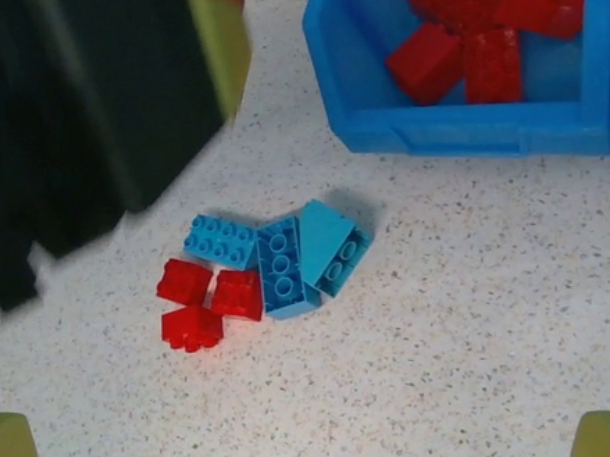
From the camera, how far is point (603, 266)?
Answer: 289 mm
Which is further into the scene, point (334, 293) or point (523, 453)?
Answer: Point (334, 293)
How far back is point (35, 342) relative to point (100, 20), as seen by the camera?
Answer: 375 mm
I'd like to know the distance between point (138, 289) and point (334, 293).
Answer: 185 mm
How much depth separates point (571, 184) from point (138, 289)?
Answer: 139 mm
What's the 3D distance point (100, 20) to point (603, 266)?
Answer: 274 mm
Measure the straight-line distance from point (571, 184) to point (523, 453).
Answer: 150 mm
